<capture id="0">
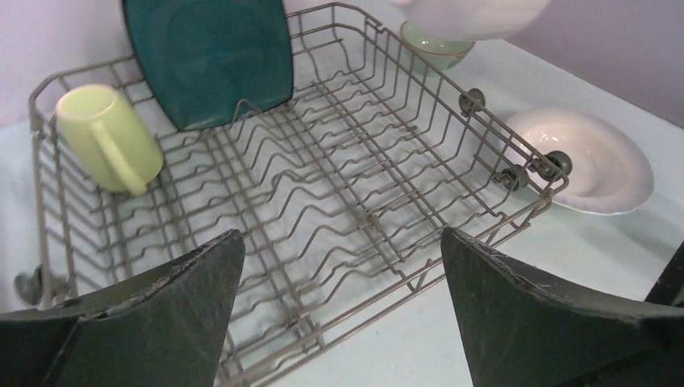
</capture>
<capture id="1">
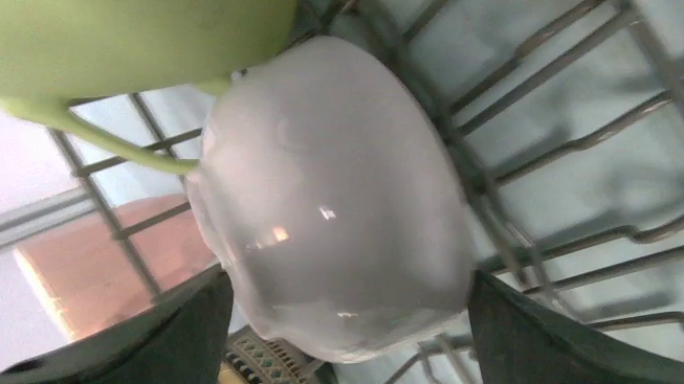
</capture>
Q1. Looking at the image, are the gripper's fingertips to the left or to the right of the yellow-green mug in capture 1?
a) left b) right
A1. b

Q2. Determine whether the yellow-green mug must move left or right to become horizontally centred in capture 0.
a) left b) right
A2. b

